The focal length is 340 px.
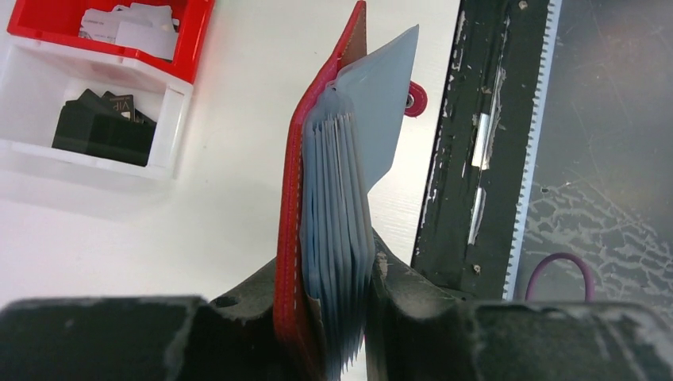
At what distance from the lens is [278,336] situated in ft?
0.221

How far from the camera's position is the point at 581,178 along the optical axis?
1.414 ft

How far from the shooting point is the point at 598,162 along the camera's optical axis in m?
0.433

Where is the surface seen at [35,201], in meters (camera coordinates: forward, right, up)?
(0.421, -0.379, -0.012)

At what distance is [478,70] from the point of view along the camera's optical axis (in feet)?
1.454

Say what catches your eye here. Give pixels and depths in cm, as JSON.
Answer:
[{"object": "white bin", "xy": [171, 119], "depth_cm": 39.5}, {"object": "red bin", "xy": [194, 40], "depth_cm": 40.6}]

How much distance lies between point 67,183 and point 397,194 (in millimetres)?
410

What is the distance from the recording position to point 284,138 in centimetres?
43.3

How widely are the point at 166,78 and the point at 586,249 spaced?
21.32 inches

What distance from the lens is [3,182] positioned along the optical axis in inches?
16.62

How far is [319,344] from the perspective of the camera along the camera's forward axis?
8.8 cm

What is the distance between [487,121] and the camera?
0.437 meters

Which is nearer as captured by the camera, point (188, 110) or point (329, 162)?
point (329, 162)

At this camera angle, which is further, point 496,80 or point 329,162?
point 496,80

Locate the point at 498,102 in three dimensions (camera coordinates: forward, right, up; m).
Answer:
(0.437, 0.200, 0.114)

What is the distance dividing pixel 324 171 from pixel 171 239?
38.7 centimetres

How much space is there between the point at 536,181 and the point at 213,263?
415mm

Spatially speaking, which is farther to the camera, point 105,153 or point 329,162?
point 105,153
